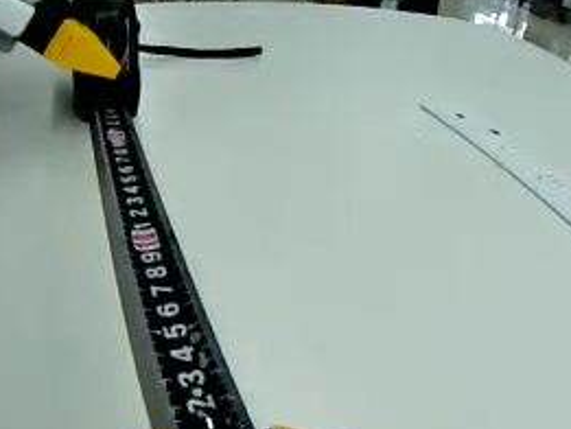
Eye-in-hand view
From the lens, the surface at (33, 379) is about 5.4 inches away.
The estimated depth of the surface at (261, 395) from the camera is 5.9 inches.
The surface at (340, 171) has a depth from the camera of 10.9 inches.
